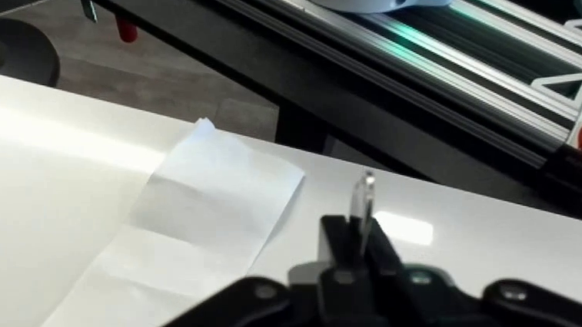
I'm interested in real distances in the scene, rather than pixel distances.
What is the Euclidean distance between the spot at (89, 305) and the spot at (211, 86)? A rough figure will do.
1.29 m
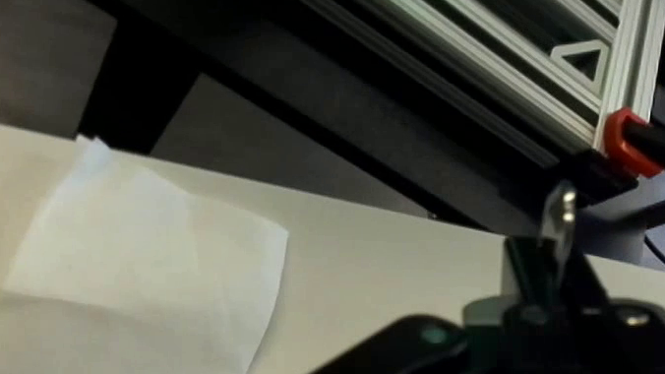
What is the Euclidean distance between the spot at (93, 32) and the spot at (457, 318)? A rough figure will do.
1.12 m
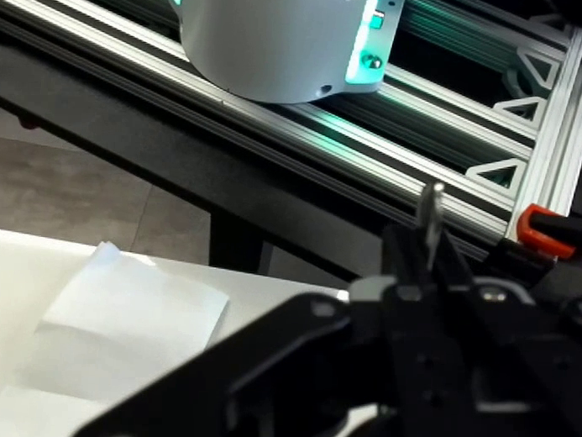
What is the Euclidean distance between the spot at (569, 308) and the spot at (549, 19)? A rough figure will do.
0.51 m
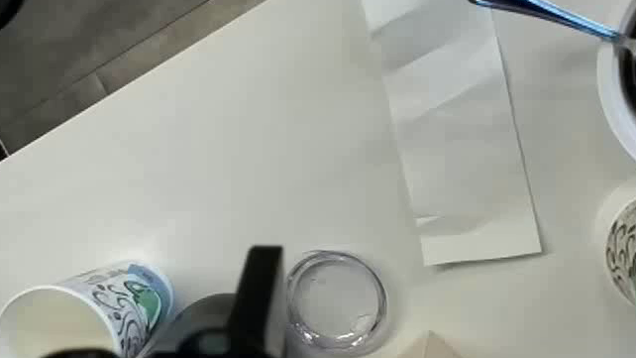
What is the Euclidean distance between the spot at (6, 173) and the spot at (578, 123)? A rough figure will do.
0.43 m
